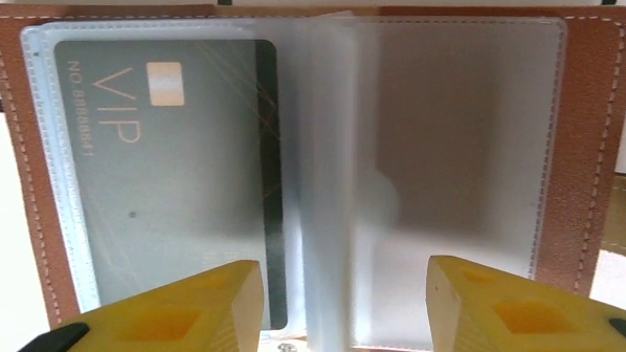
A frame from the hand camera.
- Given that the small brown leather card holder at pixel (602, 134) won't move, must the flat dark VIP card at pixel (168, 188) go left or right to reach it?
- right
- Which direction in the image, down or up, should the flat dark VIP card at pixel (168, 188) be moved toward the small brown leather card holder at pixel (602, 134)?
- up
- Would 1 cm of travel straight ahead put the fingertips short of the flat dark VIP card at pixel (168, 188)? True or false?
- true
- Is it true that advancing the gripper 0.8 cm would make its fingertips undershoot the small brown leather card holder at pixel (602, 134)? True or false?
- true
